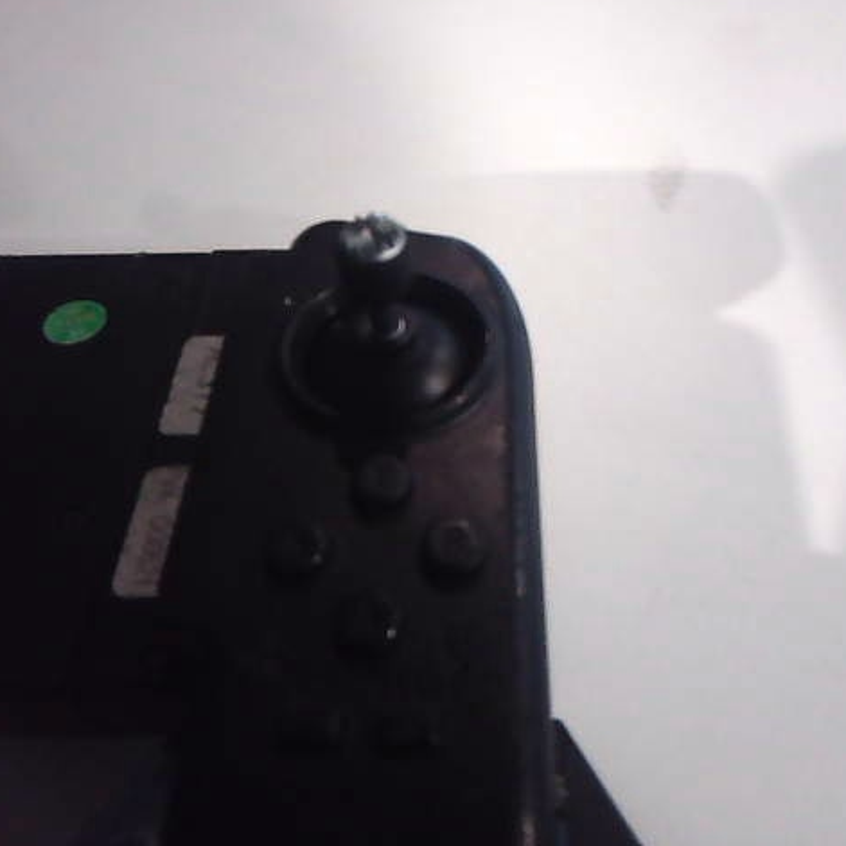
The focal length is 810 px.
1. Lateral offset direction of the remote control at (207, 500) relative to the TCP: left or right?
Left
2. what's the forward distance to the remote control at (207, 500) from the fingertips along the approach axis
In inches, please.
About 0.6in
